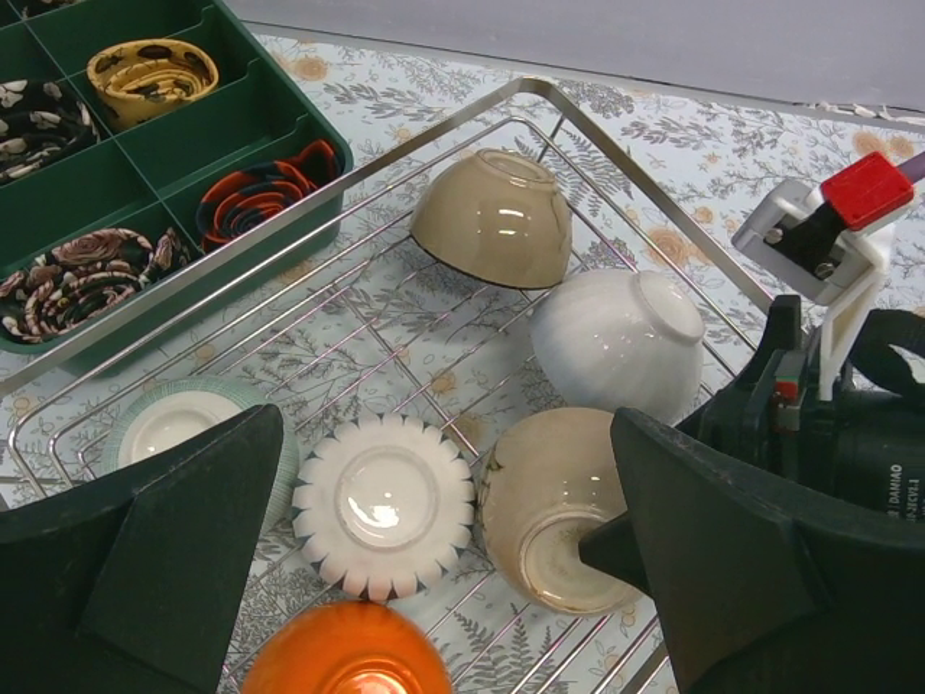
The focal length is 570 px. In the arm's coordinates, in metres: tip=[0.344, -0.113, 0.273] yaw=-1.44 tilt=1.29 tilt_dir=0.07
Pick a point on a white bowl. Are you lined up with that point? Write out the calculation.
White bowl: at (383, 499)
Where the gripper would land, going straight down: (386, 509)
Error right in the image ≈ -0.002 m
Error up in the image ≈ 0.006 m
Image right, in the arm's axes = (cos(yaw), sin(yaw)) = (cos(-1.44), sin(-1.44)) = (0.130, -0.991)
Image up, in the arm's axes = (-sin(yaw), cos(yaw)) = (0.991, 0.130)
Move = error right × image right + error up × image up = -0.002 × (0.130, -0.991) + 0.006 × (0.991, 0.130) = (0.006, 0.003) m
Goal = tip + move = (0.344, -0.113) + (0.006, 0.003) = (0.350, -0.110) m
Distance to move = √(0.006² + 0.003²) = 0.007 m
Lined up (within 0.02 m)? 0.007 < 0.02, so yes
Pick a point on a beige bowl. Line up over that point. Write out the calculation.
Beige bowl: at (493, 217)
Where the gripper would land, going straight down: (386, 509)
Error right in the image ≈ 0.052 m
Error up in the image ≈ 0.167 m
Image right, in the arm's axes = (cos(yaw), sin(yaw)) = (cos(-1.44), sin(-1.44)) = (0.130, -0.991)
Image up, in the arm's axes = (-sin(yaw), cos(yaw)) = (0.991, 0.130)
Move = error right × image right + error up × image up = 0.052 × (0.130, -0.991) + 0.167 × (0.991, 0.130) = (0.172, -0.030) m
Goal = tip + move = (0.344, -0.113) + (0.172, -0.030) = (0.516, -0.143) m
Distance to move = √(0.172² + (-0.030)²) = 0.175 m
Lined up to begin with (within 0.02 m)? 0.175 ≥ 0.02, so no
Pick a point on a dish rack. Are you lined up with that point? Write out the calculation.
Dish rack: at (370, 326)
Where the gripper would land, going straight down: (386, 509)
Error right in the image ≈ -0.013 m
Error up in the image ≈ 0.131 m
Image right, in the arm's axes = (cos(yaw), sin(yaw)) = (cos(-1.44), sin(-1.44)) = (0.130, -0.991)
Image up, in the arm's axes = (-sin(yaw), cos(yaw)) = (0.991, 0.130)
Move = error right × image right + error up × image up = -0.013 × (0.130, -0.991) + 0.131 × (0.991, 0.130) = (0.128, 0.030) m
Goal = tip + move = (0.344, -0.113) + (0.128, 0.030) = (0.472, -0.083) m
Distance to move = √(0.128² + 0.030²) = 0.131 m
Lined up (within 0.02 m)? 0.131 ≥ 0.02, so no
